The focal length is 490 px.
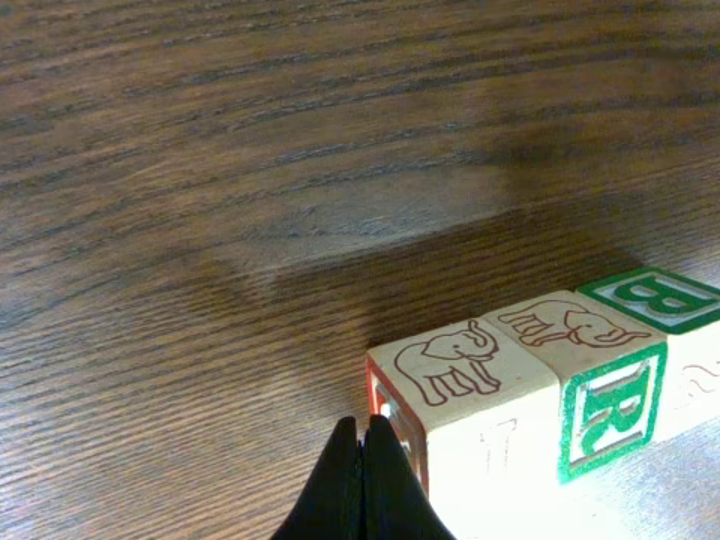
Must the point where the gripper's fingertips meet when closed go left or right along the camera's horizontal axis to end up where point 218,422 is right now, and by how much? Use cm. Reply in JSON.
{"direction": "left", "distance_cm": 3.1}

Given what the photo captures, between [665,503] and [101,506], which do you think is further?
[665,503]

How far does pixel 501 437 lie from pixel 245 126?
7.6cm

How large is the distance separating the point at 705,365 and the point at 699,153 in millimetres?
59

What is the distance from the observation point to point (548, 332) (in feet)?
0.367

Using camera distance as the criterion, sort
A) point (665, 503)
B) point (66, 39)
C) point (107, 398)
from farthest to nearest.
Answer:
1. point (665, 503)
2. point (107, 398)
3. point (66, 39)

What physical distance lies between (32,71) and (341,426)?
0.076m

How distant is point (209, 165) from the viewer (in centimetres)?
8.8

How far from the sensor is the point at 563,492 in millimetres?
161

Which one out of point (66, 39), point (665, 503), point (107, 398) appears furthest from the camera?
point (665, 503)

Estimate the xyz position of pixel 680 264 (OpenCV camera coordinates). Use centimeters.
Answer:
(9.7, -0.2, 14.5)

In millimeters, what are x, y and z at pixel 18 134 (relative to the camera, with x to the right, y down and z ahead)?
(-54, -21, 77)

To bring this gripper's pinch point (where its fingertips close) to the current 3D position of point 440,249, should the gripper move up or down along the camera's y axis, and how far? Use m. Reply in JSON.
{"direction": "up", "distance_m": 0.039}

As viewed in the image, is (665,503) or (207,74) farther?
(665,503)

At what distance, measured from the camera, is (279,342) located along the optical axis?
0.105 metres

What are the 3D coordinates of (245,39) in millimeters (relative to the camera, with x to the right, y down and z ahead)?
(-20, -40, 84)

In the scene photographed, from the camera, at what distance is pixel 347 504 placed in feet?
0.214

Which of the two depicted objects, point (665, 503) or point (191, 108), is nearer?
point (191, 108)

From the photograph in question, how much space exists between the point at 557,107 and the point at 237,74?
7.2 centimetres

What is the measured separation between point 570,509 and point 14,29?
19.6 centimetres

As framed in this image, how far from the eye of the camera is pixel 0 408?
0.291 ft

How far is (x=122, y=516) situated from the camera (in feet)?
0.343

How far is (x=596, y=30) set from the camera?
10.8 cm

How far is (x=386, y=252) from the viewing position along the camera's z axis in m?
0.107

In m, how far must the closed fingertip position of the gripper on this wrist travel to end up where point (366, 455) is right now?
0.016

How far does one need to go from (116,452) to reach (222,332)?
3.3 cm

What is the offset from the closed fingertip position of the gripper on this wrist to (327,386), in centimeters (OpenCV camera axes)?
(-0.8, -0.7, 1.8)
